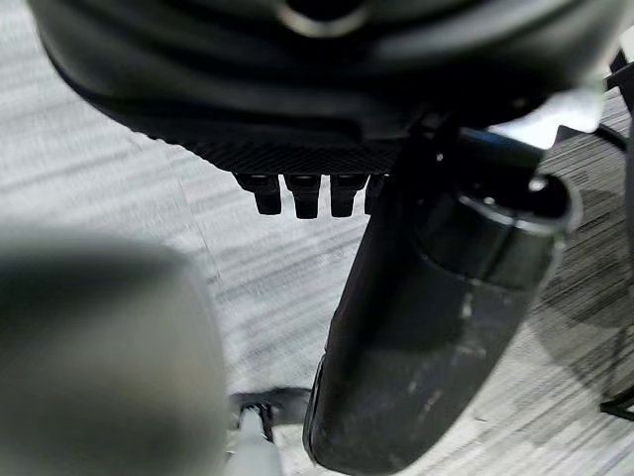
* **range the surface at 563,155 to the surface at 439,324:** 1.05 m
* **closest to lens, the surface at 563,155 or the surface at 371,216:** The surface at 371,216
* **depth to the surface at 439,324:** 0.05 m
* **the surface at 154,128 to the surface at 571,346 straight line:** 0.99 m
